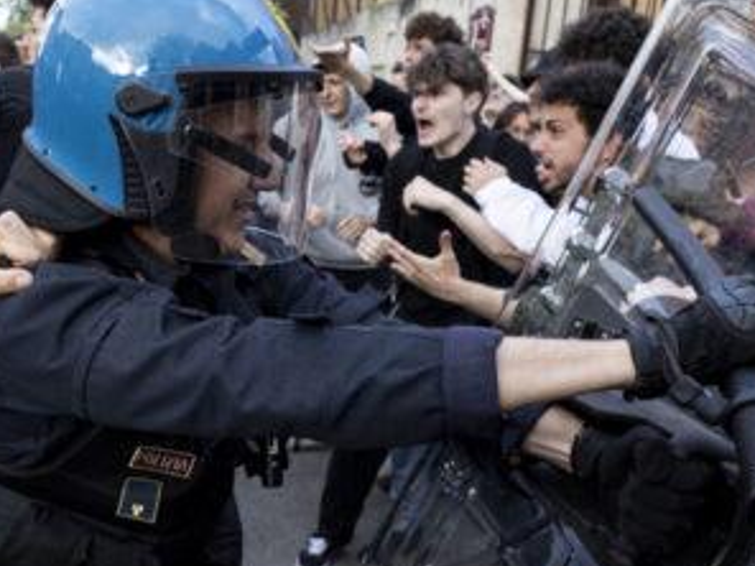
### Between the black glove at pixel (710, 337) and the blue helmet at pixel (161, 100), which is at greater depth?
A. the blue helmet
B. the black glove
A. the blue helmet

